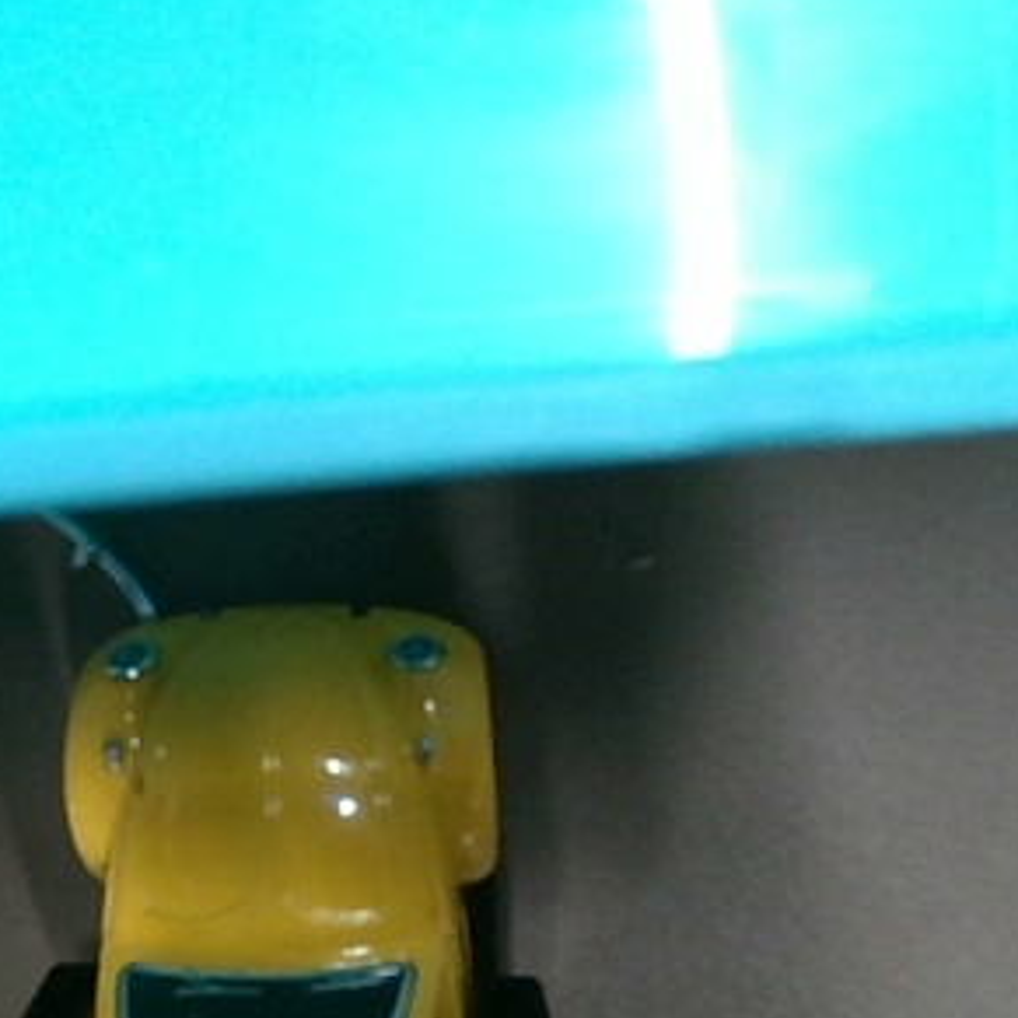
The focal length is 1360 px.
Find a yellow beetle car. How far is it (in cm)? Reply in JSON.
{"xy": [278, 771], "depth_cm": 14.1}
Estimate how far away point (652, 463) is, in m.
0.166
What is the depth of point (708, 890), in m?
0.169
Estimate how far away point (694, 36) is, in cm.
15.9
